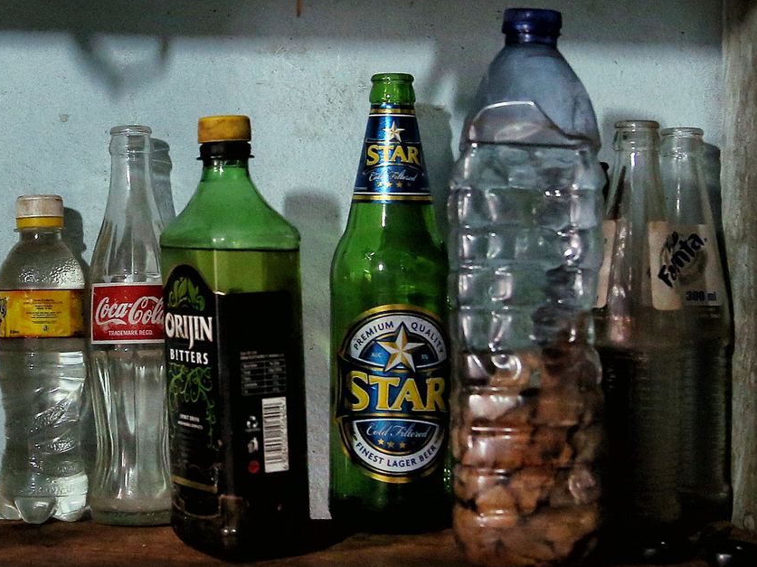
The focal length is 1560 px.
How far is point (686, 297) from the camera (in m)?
0.973
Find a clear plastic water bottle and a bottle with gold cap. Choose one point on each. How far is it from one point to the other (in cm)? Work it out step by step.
Clear plastic water bottle: pixel (529, 308), depth ≈ 88.5 cm
Bottle with gold cap: pixel (237, 363), depth ≈ 87.1 cm
Gap in the image plane ≈ 16.8 cm
Depth gap = 88.5 - 87.1 = 1.4 cm
Straight-line distance = sqrt(gap in the image plane^2 + depth gap^2) = sqrt(16.8^2 + 1.4^2) = 16.9 cm
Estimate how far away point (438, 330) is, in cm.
93.0
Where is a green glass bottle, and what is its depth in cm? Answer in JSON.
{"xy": [391, 334], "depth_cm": 92.1}
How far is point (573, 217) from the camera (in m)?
0.923
